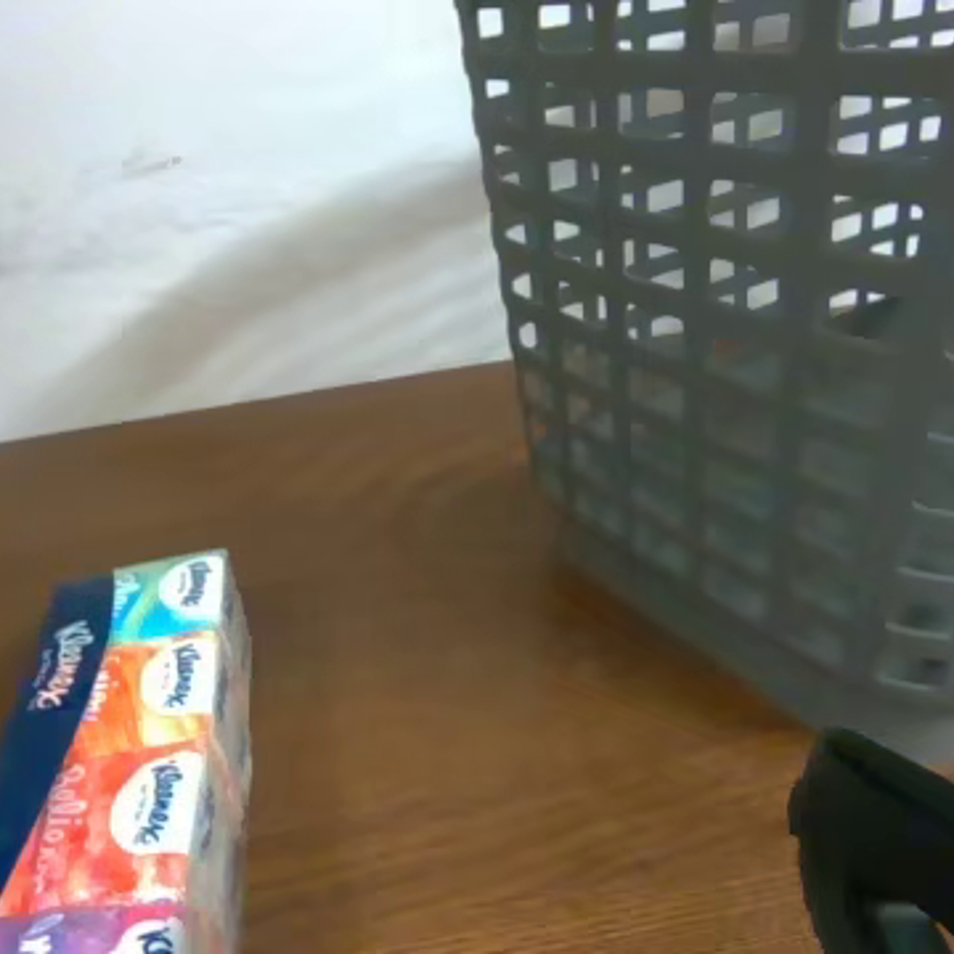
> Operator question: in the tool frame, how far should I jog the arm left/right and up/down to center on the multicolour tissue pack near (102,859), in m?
Move the gripper 0.07 m left and 0.12 m down.
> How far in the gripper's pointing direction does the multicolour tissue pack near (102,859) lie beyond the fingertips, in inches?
The multicolour tissue pack near (102,859): 4 in.
